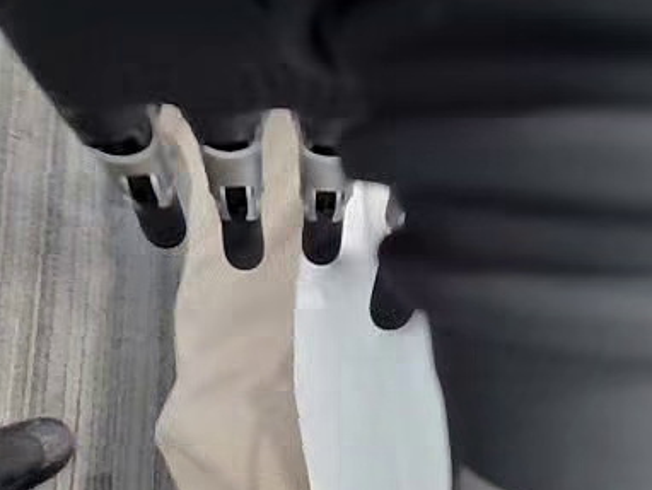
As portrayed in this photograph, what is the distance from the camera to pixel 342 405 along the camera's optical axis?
16.6 centimetres

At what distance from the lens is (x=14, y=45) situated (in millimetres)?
79

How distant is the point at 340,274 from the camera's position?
175 millimetres

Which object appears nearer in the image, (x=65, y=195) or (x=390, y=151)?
(x=390, y=151)

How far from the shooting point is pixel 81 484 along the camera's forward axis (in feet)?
1.635

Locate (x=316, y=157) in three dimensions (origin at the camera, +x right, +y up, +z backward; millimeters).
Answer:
(-2, 20, -127)

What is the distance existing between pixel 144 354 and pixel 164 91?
0.544 meters

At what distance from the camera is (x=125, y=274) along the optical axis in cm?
59.8

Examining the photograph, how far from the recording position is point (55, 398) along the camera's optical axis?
1.715 ft

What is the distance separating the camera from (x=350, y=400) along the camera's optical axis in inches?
6.56

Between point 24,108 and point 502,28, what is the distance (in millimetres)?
695

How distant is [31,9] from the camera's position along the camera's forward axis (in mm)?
72

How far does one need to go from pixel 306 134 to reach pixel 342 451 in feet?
0.343

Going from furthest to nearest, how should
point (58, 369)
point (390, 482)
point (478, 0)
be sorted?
point (58, 369) → point (390, 482) → point (478, 0)

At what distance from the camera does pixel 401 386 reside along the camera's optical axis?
0.552ft

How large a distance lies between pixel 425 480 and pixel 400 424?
20mm

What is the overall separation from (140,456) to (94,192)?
0.317 meters

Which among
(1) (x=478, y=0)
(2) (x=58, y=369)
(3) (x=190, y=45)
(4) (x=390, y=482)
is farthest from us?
(2) (x=58, y=369)

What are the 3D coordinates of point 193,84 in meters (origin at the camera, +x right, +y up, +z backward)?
(-0.020, 0.023, -0.080)

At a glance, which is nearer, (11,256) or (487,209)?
(487,209)

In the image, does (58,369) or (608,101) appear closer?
(608,101)

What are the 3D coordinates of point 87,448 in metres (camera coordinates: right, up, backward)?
(-0.255, -0.216, -0.513)

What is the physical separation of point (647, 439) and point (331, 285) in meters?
0.123
